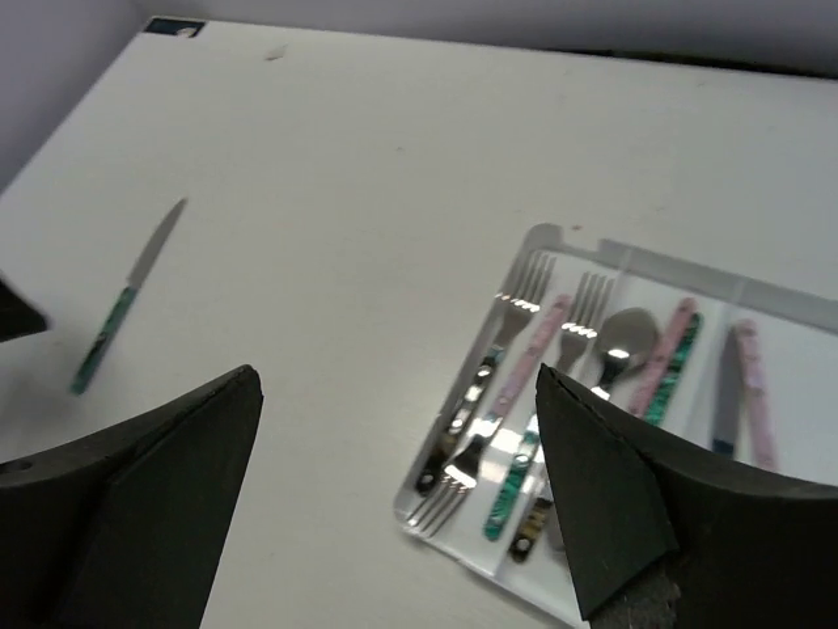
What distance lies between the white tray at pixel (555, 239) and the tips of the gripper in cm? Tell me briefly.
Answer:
My estimate: 32.2 centimetres.
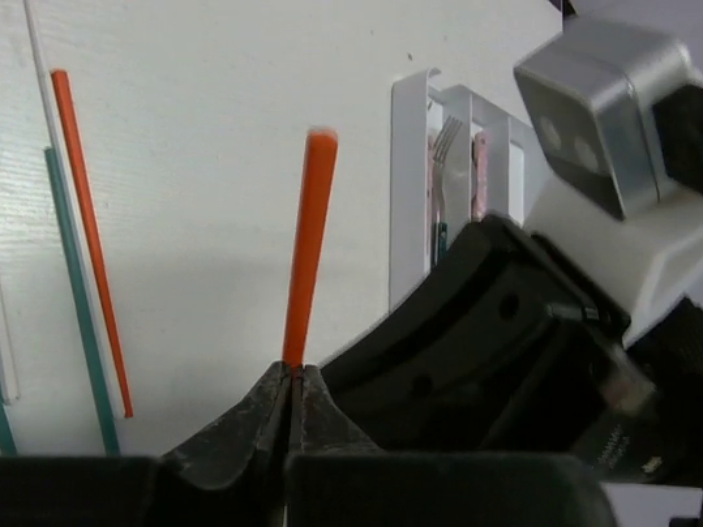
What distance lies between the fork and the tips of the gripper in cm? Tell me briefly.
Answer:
My estimate: 42.0 centimetres.
